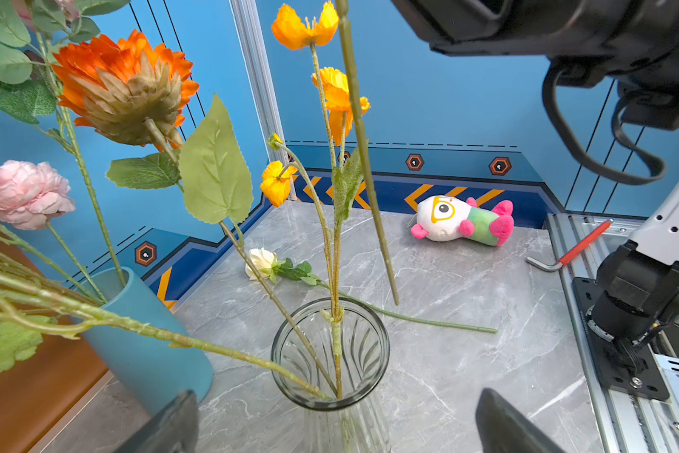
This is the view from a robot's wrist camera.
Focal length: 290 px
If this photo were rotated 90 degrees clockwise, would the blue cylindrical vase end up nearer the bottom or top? top
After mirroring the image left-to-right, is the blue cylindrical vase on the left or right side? right
